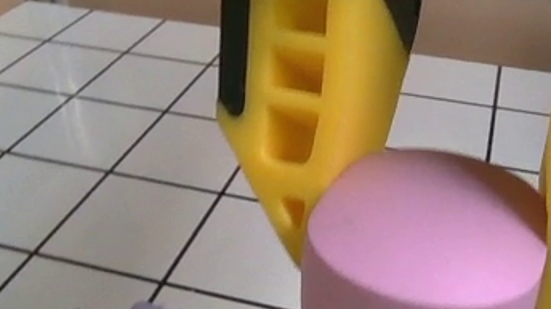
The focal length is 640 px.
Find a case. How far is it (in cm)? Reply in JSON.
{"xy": [420, 274], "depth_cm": 9.7}
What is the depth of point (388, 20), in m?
0.14
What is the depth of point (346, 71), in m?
0.12
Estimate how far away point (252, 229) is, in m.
0.47
